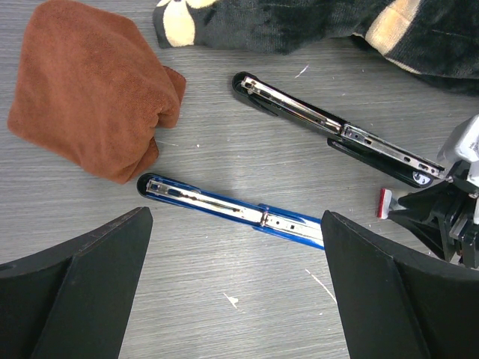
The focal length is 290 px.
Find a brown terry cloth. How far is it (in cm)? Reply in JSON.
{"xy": [95, 91], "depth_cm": 25.6}
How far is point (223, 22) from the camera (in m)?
0.29
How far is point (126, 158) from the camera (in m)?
0.28
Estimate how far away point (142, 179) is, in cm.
31.6
